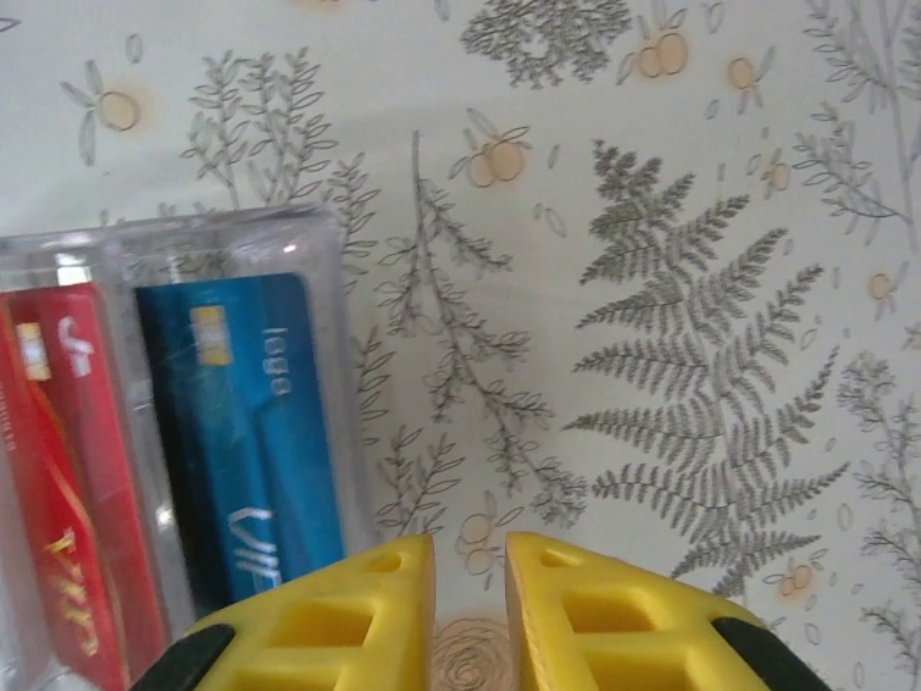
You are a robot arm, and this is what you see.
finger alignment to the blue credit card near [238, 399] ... Left: 41 millimetres, then up: 21 millimetres.
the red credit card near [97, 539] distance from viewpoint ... 106 millimetres.
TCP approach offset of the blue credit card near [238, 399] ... 16 millimetres.
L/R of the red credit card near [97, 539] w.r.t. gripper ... Left.
